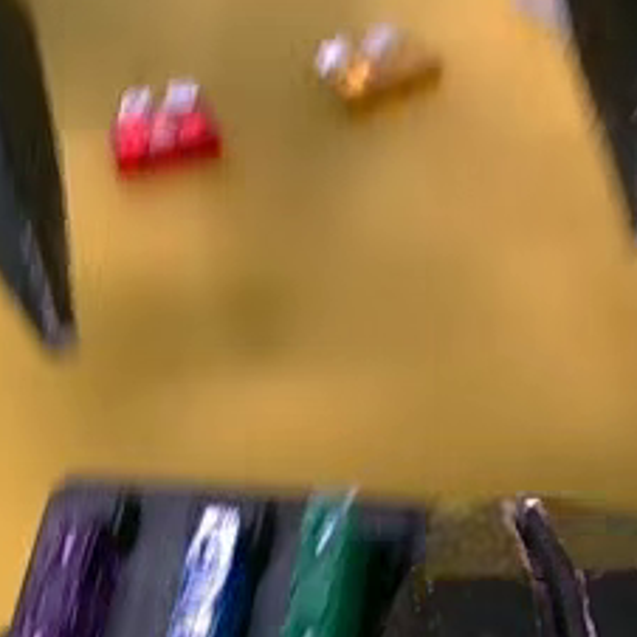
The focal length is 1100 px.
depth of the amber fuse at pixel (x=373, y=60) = 20.4cm
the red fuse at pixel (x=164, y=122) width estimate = 1.8cm
